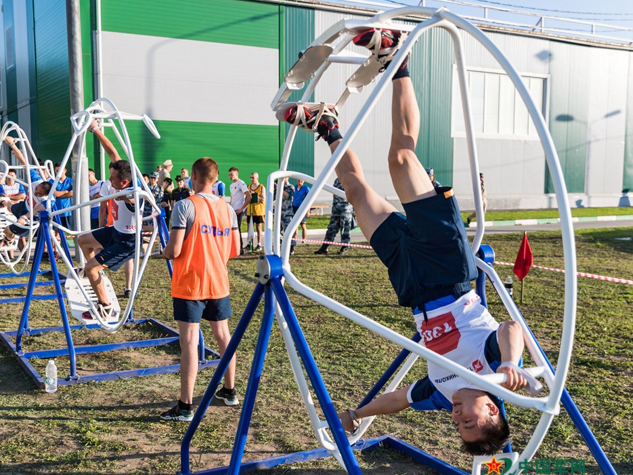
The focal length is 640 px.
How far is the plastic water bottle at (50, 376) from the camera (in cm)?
530.9
